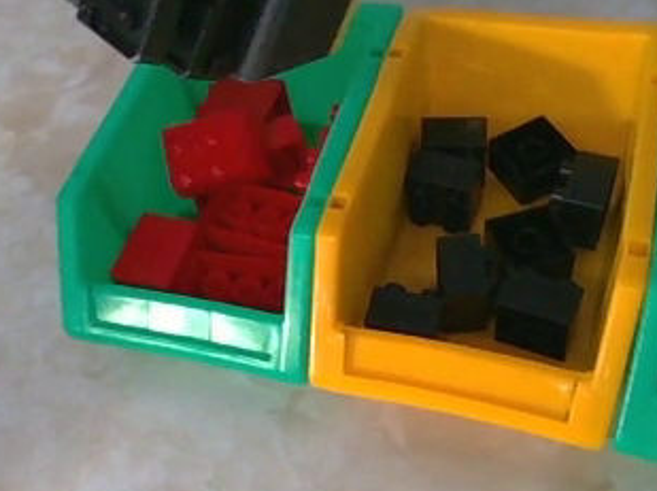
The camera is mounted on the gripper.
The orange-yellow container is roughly 0.122 m across.
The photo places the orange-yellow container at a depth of 0.381 m.
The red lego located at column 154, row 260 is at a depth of 0.396 m.
